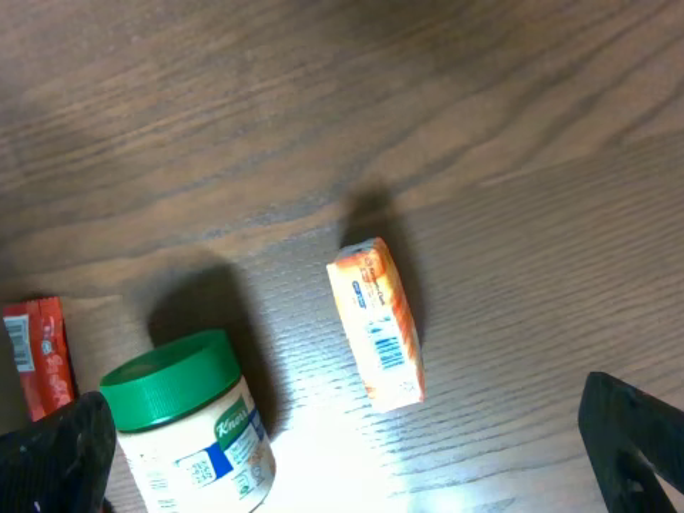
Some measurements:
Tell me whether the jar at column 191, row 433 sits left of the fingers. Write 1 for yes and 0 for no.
1
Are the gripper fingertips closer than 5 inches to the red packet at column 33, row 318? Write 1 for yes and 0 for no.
0
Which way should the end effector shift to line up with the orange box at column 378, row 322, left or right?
right
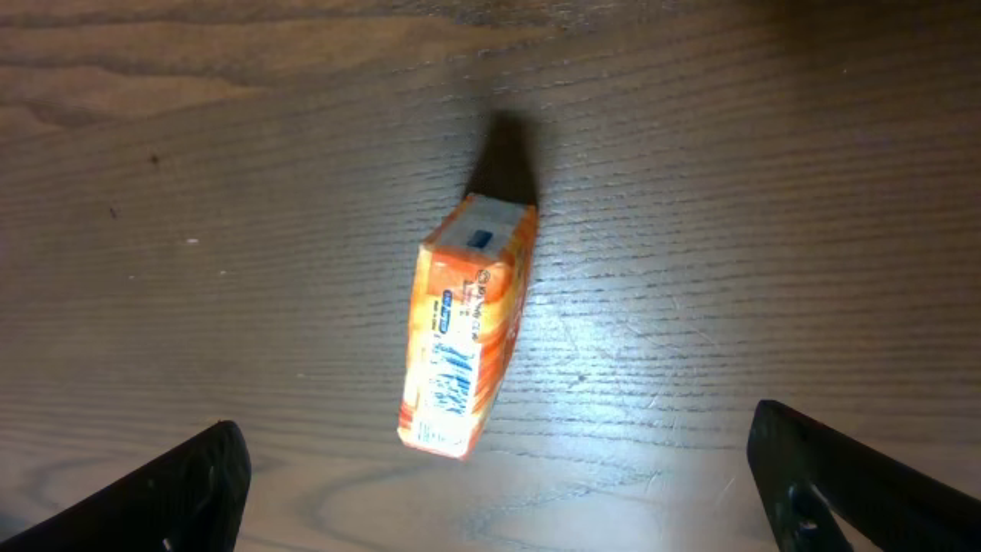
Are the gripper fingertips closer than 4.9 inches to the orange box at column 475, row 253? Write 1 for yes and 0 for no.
1
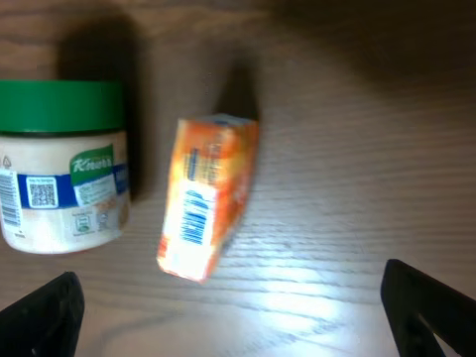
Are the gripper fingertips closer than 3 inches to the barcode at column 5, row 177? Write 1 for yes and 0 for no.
0
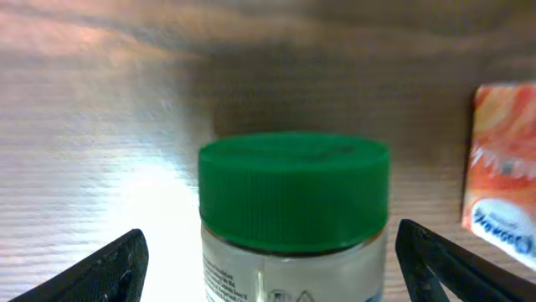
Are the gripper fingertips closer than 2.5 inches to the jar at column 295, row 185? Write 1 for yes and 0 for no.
1
